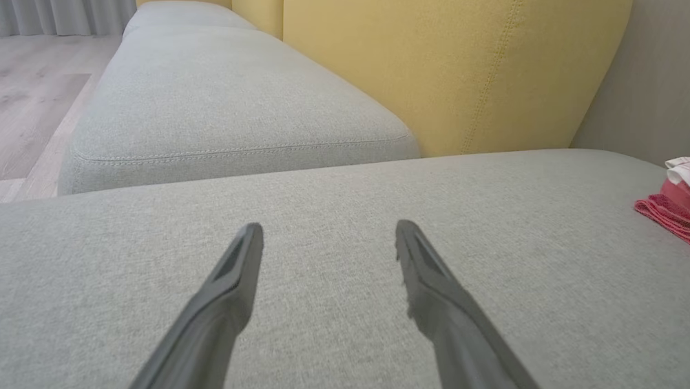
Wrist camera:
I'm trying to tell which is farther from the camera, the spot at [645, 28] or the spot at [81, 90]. spot at [81, 90]
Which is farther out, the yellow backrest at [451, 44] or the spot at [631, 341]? yellow backrest at [451, 44]
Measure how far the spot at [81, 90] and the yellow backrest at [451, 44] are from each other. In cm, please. 179.0
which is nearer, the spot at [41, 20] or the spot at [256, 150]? spot at [256, 150]
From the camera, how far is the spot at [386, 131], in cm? 57.9
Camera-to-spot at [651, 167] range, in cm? 50.5
